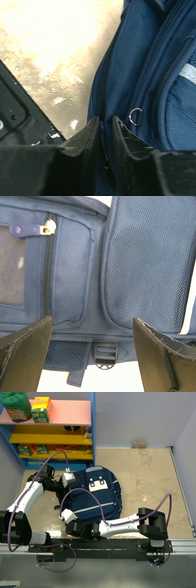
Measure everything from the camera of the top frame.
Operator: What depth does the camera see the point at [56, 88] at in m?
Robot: Around 0.204 m.
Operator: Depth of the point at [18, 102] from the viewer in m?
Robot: Around 0.197 m.
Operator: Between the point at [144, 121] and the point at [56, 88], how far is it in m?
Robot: Around 0.122 m.
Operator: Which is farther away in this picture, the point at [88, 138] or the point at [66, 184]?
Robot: The point at [88, 138].
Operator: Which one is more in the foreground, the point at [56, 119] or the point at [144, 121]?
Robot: The point at [144, 121].
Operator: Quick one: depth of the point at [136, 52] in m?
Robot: Around 0.156 m.
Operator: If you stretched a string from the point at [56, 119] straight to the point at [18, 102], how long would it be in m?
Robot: Around 0.049 m.
